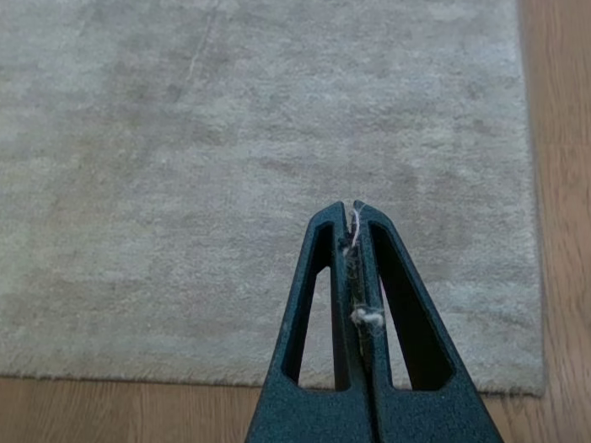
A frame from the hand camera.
Of the surface at [241, 302] and the surface at [266, 11], the camera is farther from the surface at [266, 11].
The range from the camera to the surface at [421, 141] is 736 mm.
The camera depth at the surface at [494, 162] is 725 mm.
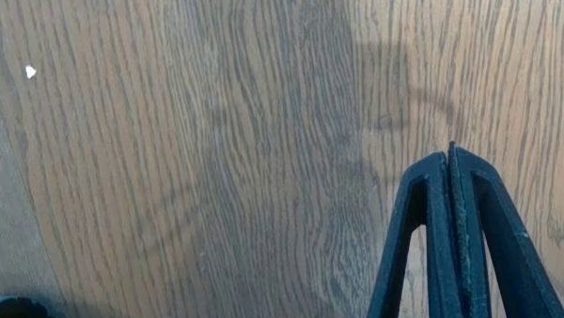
Of the surface at [126, 274] and the surface at [549, 35], the camera is farther from the surface at [126, 274].
The range from the camera to the surface at [84, 4] is 429 mm.
The camera depth at the surface at [158, 162] is 463 mm.
